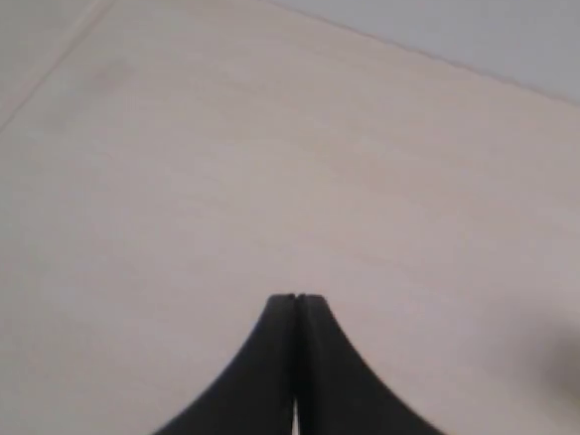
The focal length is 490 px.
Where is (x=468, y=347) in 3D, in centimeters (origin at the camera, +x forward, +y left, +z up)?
(35.5, -12.8, -9.3)

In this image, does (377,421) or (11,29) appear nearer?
(377,421)

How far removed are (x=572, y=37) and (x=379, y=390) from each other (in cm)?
40.4

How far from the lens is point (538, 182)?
1.323 feet

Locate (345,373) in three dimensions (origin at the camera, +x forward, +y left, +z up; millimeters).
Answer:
(82, -9, -26)

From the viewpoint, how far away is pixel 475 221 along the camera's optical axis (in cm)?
39.0

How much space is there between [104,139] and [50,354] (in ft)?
0.578

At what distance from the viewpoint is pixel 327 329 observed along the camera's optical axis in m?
0.098

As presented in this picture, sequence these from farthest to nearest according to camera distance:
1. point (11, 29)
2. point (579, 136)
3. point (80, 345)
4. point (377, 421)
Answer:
1. point (11, 29)
2. point (579, 136)
3. point (80, 345)
4. point (377, 421)

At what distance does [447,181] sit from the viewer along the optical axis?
0.404 meters

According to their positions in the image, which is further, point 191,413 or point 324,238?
point 324,238

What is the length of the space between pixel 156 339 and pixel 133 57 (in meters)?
0.259

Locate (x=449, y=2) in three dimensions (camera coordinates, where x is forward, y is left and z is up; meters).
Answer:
(0.396, -0.130, 0.176)

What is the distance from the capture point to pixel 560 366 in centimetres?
35.1

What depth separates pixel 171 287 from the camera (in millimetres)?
372

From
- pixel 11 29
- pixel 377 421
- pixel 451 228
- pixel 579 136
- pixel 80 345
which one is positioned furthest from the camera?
pixel 11 29

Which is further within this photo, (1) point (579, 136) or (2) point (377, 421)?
(1) point (579, 136)

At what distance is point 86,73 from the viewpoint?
0.446 m

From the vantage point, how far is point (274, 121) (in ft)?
1.398

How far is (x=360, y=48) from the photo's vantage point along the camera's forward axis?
1.496 ft

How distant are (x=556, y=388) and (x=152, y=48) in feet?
1.424

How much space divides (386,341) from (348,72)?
0.241 metres

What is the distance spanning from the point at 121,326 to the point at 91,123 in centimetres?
18.0
